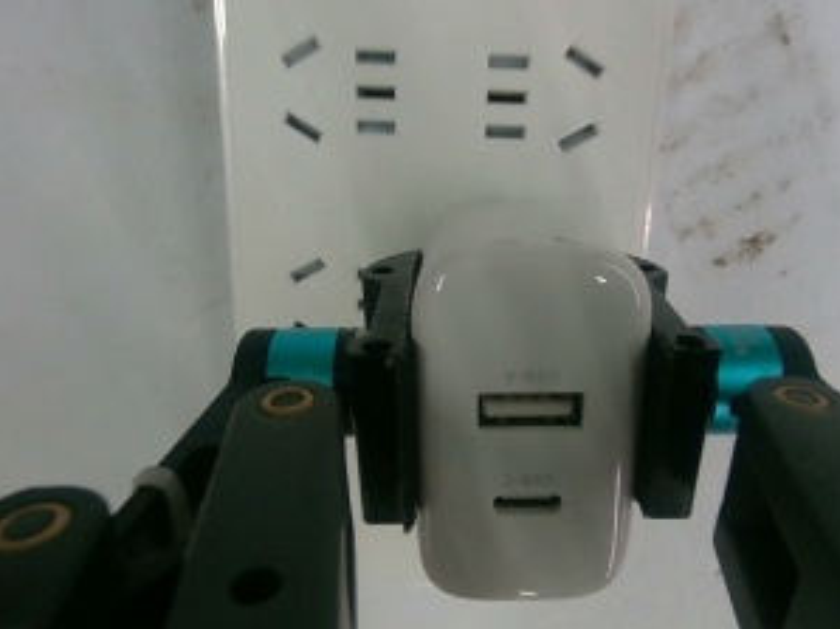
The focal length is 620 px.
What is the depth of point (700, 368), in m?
0.082
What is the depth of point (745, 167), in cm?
14.9
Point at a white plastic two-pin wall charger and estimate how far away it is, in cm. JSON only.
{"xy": [531, 303], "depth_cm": 8.4}
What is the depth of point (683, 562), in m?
0.182
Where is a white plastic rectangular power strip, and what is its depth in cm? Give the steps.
Location: (415, 108)
Opposite edges: (229, 165), (649, 165)
Size in pixels = 649 − 229 = 420 px
Real size ≈ 8.3 cm
Distance from the camera = focal length × real size / size in pixels = 620 × 8.3 / 420 = 12.3 cm
